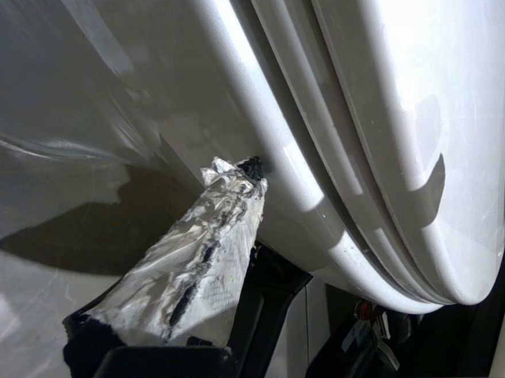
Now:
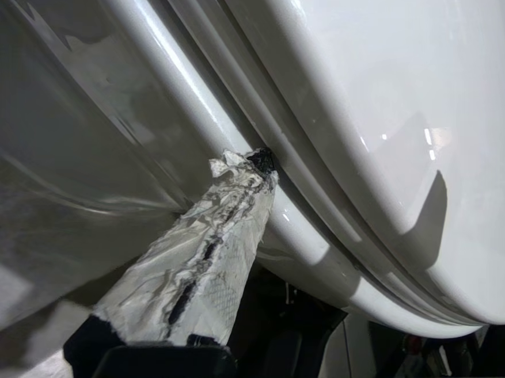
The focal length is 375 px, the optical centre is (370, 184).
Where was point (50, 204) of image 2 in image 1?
out of view
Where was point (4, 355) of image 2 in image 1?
out of view
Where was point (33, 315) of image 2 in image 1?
out of view
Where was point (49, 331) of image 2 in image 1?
out of view
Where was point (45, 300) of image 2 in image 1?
out of view
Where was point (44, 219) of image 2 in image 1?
out of view
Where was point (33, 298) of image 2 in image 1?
out of view
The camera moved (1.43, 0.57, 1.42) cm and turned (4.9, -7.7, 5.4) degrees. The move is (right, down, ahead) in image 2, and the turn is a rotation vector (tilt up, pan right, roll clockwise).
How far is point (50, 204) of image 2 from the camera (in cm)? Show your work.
Match in image 1: out of view, so can't triangulate
Estimated depth: about 41.2 cm
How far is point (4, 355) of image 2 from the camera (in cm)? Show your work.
Match in image 1: out of view, so can't triangulate
Estimated depth: about 36.5 cm
